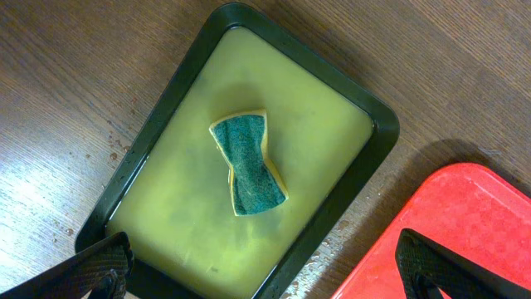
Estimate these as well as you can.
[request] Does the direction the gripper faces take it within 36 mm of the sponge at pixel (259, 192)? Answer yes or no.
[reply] No
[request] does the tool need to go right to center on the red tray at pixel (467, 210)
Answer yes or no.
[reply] Yes
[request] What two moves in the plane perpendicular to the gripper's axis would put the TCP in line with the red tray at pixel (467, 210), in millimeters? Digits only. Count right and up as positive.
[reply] (213, -110)
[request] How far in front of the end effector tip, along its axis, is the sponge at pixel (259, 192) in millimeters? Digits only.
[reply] 133
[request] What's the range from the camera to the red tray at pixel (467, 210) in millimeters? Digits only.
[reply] 282
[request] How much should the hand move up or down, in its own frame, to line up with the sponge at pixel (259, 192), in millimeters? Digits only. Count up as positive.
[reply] -70
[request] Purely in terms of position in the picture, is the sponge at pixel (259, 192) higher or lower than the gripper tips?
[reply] Higher
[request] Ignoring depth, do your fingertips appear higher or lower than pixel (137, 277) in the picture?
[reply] Higher
